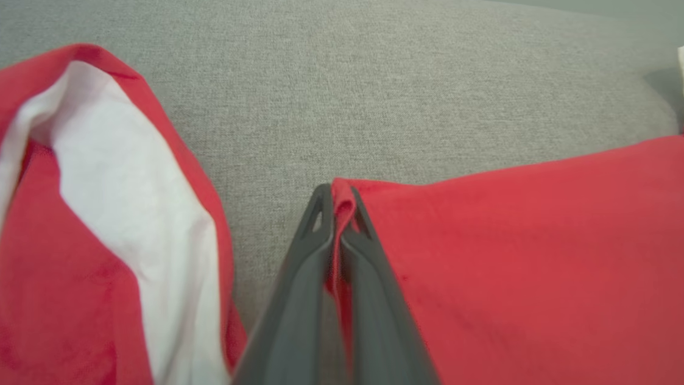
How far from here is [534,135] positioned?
0.177 m

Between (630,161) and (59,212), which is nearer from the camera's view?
(59,212)

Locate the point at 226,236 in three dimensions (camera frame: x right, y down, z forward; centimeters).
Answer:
(-4.0, 1.5, 10.2)

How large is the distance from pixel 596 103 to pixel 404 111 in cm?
14.3

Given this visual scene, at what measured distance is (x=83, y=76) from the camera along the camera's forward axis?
10.1 cm

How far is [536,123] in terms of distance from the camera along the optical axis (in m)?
0.182

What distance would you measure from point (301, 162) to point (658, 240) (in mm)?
178

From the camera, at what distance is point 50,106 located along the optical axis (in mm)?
90

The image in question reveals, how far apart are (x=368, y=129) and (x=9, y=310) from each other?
0.509ft

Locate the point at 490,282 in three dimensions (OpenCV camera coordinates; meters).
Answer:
(0.061, 0.037, 0.125)

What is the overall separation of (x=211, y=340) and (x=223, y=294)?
0.013 meters

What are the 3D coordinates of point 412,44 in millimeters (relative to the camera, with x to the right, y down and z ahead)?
(49, -104, 204)

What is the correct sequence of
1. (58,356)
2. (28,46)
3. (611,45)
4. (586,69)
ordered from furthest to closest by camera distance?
(611,45), (586,69), (28,46), (58,356)

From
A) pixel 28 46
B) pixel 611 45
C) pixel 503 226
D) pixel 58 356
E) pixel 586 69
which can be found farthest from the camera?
pixel 611 45

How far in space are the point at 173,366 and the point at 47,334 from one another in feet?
0.125

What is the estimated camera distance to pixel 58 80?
0.298 feet

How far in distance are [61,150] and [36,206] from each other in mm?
20

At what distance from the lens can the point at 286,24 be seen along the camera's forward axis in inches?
7.77

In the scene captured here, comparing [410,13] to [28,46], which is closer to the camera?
[28,46]

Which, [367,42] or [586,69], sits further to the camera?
[586,69]

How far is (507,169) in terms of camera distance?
160mm

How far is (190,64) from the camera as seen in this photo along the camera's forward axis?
16.5 cm

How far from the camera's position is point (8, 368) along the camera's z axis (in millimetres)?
73
